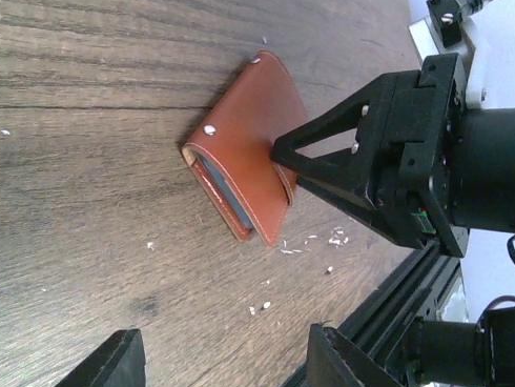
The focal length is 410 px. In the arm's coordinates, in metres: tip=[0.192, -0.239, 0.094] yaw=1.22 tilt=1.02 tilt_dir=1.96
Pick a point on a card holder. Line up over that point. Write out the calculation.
Card holder: at (251, 190)
Where the gripper would land: (44, 326)
Gap right in the picture ≈ 0.106 m
Gap up in the picture ≈ 0.064 m
Picture right, in the arm's axes = (cos(yaw), sin(yaw)) = (cos(1.22), sin(1.22)) = (0.344, 0.939)
Picture up, in the arm's axes = (-sin(yaw), cos(yaw)) = (-0.939, 0.344)
Move = gap right * picture right + gap up * picture up = 0.106 * (0.344, 0.939) + 0.064 * (-0.939, 0.344) = (-0.024, 0.122) m
Goal = tip + move = (0.192, -0.239) + (-0.024, 0.122) = (0.168, -0.117) m
Distance to move = sqrt((-0.024)^2 + 0.122^2) = 0.124 m
Already lined up (within 0.02 m)? 0.124 >= 0.02, so no
